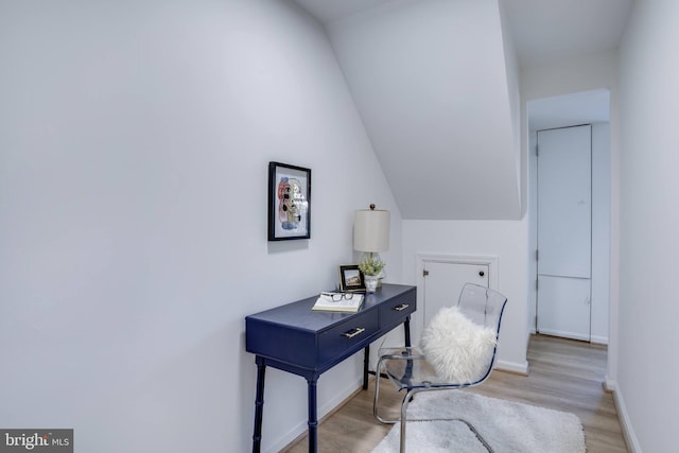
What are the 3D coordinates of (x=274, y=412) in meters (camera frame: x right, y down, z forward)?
(-0.35, 0.98, 2.00)

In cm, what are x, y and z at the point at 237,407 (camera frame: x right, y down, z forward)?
(-49, 86, 179)

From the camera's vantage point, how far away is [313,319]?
1750 millimetres

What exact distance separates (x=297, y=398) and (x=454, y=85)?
2173mm

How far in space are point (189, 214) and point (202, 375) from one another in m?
0.69

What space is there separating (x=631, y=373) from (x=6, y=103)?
10.1 ft

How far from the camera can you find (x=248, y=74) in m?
1.87

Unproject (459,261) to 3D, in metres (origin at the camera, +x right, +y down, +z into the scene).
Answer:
(1.09, 0.32, 3.41)

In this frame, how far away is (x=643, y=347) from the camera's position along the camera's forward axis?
6.16 feet

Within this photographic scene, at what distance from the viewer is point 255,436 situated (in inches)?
70.6

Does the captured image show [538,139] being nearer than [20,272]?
No

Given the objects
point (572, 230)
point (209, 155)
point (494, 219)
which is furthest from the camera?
point (572, 230)

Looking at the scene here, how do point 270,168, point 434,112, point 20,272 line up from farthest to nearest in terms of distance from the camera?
point 434,112, point 270,168, point 20,272

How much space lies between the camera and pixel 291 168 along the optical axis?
209 cm

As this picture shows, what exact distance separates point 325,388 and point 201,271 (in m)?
1.26

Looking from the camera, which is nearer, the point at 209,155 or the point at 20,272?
the point at 20,272

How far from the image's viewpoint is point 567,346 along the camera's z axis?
3.83 metres

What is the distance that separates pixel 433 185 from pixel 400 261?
2.69 ft

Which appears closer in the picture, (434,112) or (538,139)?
(434,112)

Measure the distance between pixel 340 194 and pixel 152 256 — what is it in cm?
140

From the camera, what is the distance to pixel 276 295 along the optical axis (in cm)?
204

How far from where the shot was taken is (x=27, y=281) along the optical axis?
1.12 meters

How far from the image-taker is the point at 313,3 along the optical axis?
2.21m
